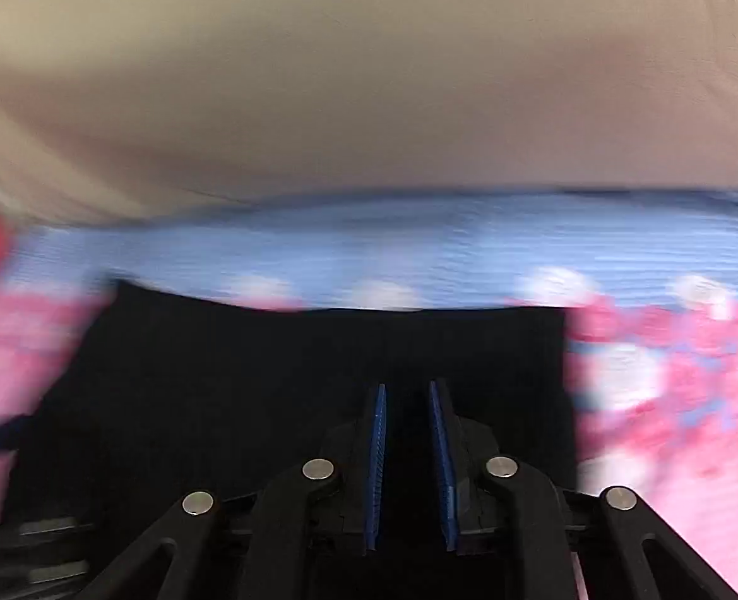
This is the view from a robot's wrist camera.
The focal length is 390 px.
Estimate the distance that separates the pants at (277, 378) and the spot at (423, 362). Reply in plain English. Around 68 millimeters.
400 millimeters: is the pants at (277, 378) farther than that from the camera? No.
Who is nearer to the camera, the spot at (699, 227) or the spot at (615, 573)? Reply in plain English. The spot at (615, 573), it seems.
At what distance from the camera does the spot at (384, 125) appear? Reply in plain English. That's 154 millimeters.
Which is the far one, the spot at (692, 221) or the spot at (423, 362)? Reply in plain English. That's the spot at (692, 221).
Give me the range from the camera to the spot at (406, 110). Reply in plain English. Close to 143 millimeters.
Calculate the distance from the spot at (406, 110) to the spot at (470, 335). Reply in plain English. roughly 96 millimeters
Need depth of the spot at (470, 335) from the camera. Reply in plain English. About 158 millimeters from the camera.
